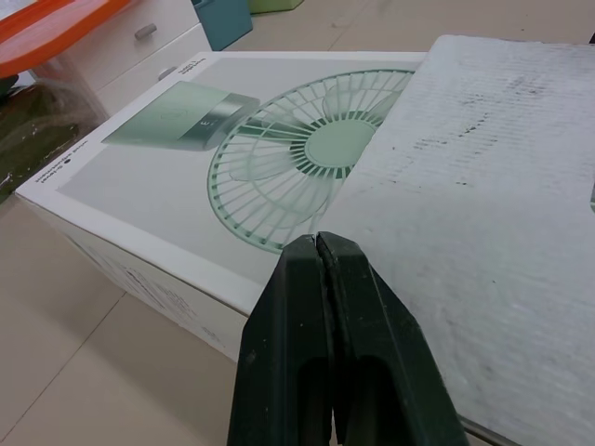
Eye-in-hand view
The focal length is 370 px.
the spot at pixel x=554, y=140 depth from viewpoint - 11.1 cm
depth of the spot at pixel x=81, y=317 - 21.8 cm
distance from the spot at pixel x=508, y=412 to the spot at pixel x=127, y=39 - 46.2 cm
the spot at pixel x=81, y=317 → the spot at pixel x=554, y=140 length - 24.8 cm
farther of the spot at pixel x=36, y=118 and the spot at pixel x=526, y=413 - the spot at pixel x=36, y=118
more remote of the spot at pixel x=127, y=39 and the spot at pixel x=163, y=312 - the spot at pixel x=127, y=39
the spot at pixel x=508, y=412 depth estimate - 6.8 cm
